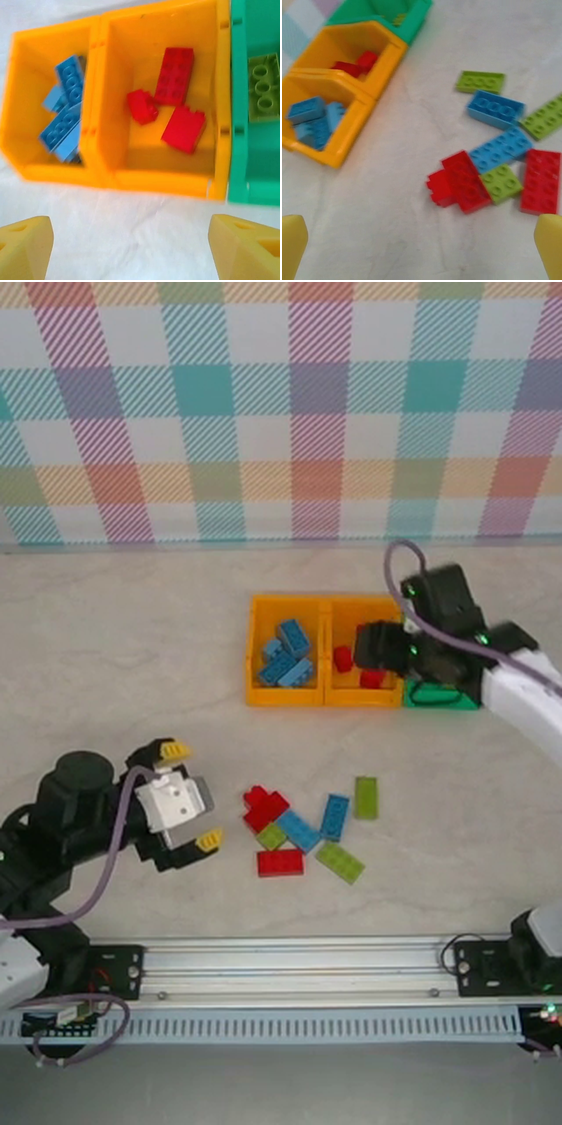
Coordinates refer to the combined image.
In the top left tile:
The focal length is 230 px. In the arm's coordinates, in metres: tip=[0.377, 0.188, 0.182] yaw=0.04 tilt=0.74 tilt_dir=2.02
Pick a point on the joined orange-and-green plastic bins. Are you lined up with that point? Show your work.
Joined orange-and-green plastic bins: pixel (111, 175)
Spot straight below the gripper: (183, 203)
Gap right in the image ~ -0.064 m
Gap up in the image ~ 0.030 m
Image right, in the arm's axes = (cos(yaw), sin(yaw)) = (cos(0.04), sin(0.04)) = (0.999, 0.040)
Image up, in the arm's axes = (-sin(yaw), cos(yaw)) = (-0.040, 0.999)
Move = gap right * image right + gap up * image up = -0.064 * (0.999, 0.040) + 0.030 * (-0.040, 0.999) = (-0.065, 0.027) m
New position = tip + move = (0.377, 0.188) + (-0.065, 0.027) = (0.312, 0.215) m
Length of the move = sqrt((-0.065)**2 + 0.027**2) = 0.070 m
Lined up (within 0.02 m)? 0.070 >= 0.02, so no
